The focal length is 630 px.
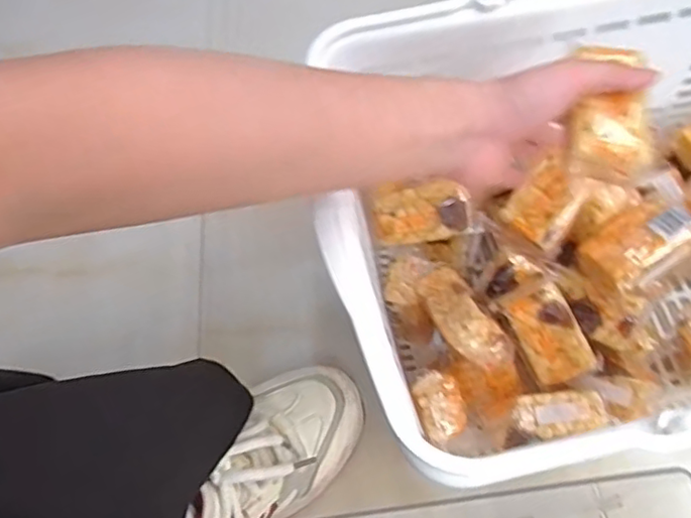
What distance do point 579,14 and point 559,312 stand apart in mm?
215

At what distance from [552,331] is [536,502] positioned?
14.3cm

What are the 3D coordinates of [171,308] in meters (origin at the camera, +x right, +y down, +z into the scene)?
(-0.165, 0.048, 0.601)

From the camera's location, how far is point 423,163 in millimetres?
326

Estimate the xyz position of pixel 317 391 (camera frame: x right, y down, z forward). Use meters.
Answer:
(-0.022, 0.104, 0.492)

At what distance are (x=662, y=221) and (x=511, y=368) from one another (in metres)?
0.159

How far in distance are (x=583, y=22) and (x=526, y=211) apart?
142mm

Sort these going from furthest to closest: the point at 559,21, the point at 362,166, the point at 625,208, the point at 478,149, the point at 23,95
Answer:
the point at 625,208 → the point at 559,21 → the point at 478,149 → the point at 362,166 → the point at 23,95

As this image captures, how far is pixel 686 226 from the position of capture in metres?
0.458

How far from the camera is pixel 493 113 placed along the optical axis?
0.332 m

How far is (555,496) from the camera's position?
0.486 metres

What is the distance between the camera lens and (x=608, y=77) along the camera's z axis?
0.341 metres

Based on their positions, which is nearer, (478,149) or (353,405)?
(478,149)

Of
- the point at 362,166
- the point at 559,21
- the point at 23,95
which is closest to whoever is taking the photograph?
the point at 23,95

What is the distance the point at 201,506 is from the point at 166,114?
0.870 ft

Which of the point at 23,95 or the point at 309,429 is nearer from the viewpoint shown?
the point at 23,95

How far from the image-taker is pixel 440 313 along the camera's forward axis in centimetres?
45.5

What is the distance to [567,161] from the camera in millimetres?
361

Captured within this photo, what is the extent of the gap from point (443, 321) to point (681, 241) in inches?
7.41

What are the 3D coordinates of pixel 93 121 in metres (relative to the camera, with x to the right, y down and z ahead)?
(-0.090, -0.049, 0.227)

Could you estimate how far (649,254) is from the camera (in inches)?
18.01

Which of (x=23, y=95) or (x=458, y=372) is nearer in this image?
(x=23, y=95)

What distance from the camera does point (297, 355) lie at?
1.855ft
